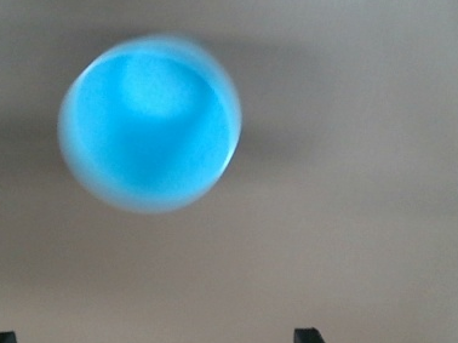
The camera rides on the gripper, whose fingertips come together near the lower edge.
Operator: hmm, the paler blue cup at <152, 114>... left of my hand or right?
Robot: left
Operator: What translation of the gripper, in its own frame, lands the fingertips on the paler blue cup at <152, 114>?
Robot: Left by 1.0 cm; up by 7.5 cm; forward by 13.1 cm.
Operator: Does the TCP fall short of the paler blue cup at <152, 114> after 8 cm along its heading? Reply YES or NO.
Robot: YES.
